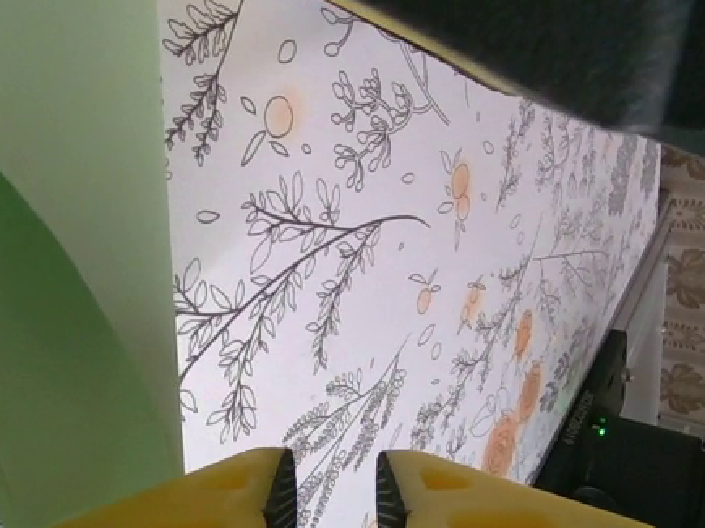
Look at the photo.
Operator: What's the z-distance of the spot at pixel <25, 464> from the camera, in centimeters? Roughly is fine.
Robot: The spot at pixel <25, 464> sits about 10 cm away.
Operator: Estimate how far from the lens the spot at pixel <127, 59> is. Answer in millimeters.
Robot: Around 99 mm.
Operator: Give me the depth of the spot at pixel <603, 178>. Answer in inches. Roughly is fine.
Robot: It's 15 in away.
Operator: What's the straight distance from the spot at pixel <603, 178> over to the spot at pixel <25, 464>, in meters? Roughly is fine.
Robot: Estimated: 0.35 m.
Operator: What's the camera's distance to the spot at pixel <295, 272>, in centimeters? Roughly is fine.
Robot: Maybe 15 cm.
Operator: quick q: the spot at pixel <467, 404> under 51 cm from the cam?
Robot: yes
